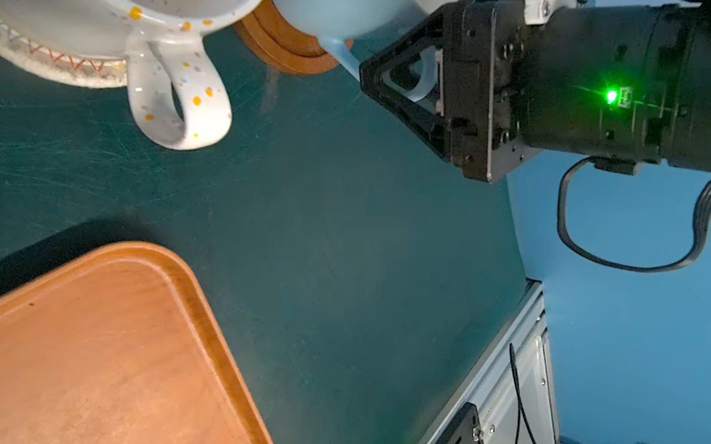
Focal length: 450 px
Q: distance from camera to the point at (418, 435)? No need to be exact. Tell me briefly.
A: Somewhere near 43 centimeters.
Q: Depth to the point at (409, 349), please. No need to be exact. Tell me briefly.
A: Looks like 41 centimeters.
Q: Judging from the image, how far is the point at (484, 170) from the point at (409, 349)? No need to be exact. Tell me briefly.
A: Somewhere around 26 centimeters.
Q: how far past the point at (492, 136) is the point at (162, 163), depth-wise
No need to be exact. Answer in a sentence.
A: The point at (162, 163) is farther by 7 centimeters.
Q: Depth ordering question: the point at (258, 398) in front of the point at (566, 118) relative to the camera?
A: Nope.
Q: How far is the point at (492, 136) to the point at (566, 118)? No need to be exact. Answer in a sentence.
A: It's about 3 centimeters.
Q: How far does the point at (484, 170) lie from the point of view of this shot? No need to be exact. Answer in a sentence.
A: The point at (484, 170) sits about 18 centimeters away.
